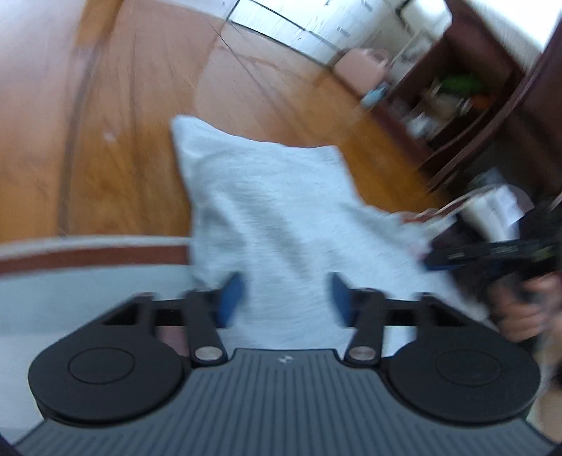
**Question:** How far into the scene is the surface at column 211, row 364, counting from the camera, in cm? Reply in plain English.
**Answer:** The estimated depth of the surface at column 211, row 364 from the camera is 5.9 centimeters.

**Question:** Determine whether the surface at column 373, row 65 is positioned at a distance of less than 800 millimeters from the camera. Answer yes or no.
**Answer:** no

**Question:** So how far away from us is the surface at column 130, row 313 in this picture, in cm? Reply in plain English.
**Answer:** From the lens, the surface at column 130, row 313 is about 8.0 centimeters away.

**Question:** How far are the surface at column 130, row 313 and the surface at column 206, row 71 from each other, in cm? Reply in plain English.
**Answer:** In the real scene, the surface at column 130, row 313 and the surface at column 206, row 71 are separated by 48.8 centimeters, point to point.

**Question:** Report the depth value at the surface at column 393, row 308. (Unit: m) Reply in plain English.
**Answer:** The distance from the camera to the surface at column 393, row 308 is 0.090 meters.

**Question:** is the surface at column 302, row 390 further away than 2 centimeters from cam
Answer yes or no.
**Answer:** yes

